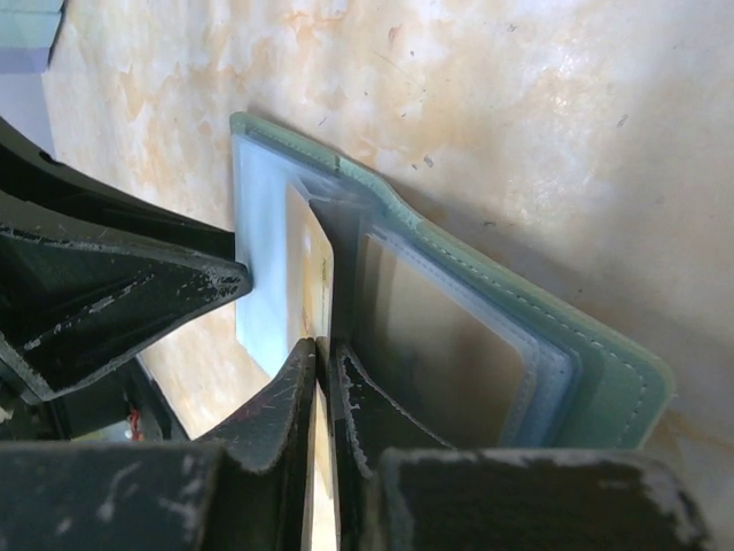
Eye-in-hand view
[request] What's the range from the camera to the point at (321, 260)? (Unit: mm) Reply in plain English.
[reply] Measured from the camera, the point at (321, 260) is 139 millimeters away.
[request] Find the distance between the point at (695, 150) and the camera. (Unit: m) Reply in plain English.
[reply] Seen from the camera, the point at (695, 150) lies at a depth of 0.079 meters.
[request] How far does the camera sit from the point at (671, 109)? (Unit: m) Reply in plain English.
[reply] The range from the camera to the point at (671, 109) is 0.080 meters.
